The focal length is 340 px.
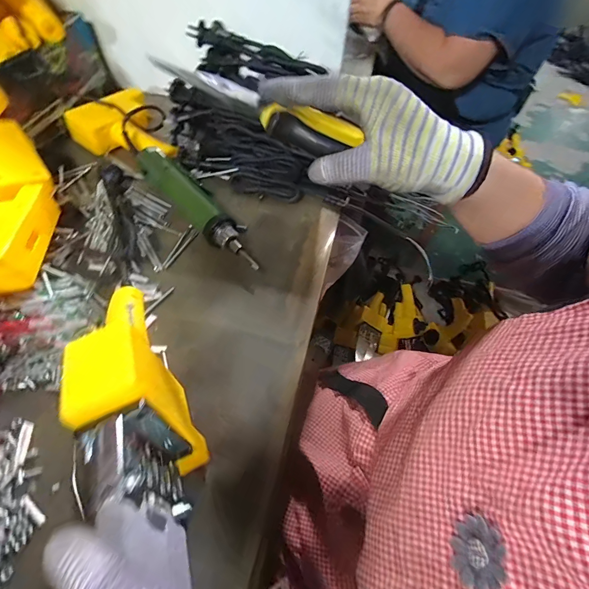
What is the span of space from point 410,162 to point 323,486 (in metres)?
0.307

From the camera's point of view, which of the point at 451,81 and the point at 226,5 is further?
the point at 451,81

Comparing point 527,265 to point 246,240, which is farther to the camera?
point 246,240

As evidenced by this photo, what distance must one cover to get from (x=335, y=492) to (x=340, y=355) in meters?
0.747

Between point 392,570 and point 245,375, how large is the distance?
0.188 metres

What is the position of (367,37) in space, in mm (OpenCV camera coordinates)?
(176, -620, 824)

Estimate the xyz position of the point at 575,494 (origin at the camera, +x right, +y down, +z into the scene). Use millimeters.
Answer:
(132, 94, 161)

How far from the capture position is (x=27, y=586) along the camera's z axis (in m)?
0.239

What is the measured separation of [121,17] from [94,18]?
0.044 m

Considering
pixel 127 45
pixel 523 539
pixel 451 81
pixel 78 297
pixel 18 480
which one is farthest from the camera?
pixel 451 81

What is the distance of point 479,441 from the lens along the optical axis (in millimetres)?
211

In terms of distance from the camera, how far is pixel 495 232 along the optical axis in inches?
12.49

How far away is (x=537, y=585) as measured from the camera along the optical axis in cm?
16.7

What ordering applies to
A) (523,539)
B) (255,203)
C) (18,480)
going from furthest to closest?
(255,203) → (18,480) → (523,539)

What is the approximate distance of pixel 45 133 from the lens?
513 millimetres

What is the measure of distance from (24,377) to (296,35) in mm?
571

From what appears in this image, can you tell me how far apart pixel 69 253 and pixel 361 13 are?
2.955ft

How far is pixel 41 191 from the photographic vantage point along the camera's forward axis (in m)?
0.391

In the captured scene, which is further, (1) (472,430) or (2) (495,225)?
(2) (495,225)

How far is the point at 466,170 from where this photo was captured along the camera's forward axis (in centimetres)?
26.0

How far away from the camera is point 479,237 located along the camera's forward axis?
330 millimetres

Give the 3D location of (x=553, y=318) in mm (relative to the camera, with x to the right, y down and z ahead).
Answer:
(169, 16, 224)

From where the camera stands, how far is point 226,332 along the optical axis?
357mm
